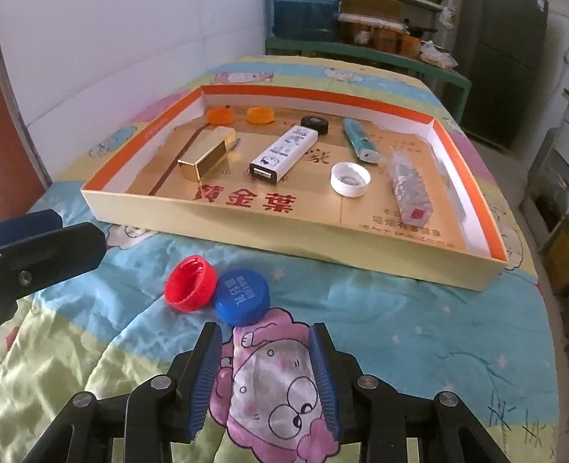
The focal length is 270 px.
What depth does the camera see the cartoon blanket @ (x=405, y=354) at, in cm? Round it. 12 cm
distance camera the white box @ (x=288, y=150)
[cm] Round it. 22 cm
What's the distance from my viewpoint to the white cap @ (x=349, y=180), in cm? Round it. 21 cm
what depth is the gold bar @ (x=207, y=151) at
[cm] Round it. 21 cm
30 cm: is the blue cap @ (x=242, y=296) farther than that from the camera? no
